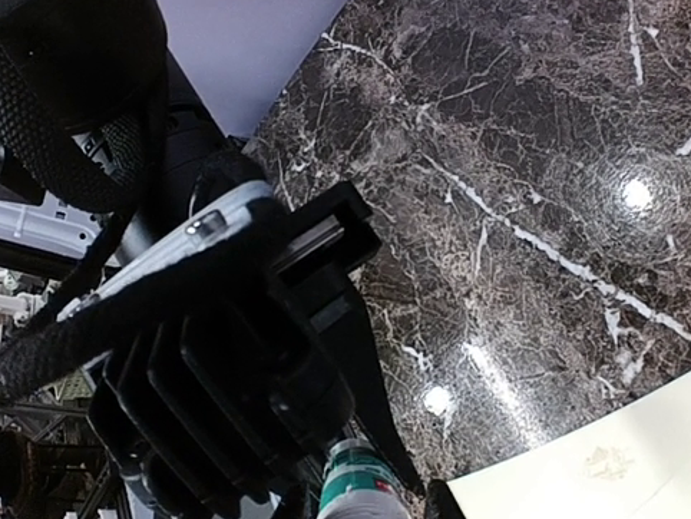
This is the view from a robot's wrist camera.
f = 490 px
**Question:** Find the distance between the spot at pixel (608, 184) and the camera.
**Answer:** 0.262 meters

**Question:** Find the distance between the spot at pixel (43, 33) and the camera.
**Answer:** 0.088 meters

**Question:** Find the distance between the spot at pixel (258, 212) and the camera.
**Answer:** 0.087 meters

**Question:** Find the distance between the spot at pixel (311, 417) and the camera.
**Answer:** 0.060 meters

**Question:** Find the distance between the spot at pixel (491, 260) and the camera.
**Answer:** 0.314 meters

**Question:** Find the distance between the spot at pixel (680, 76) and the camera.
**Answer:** 0.235 meters

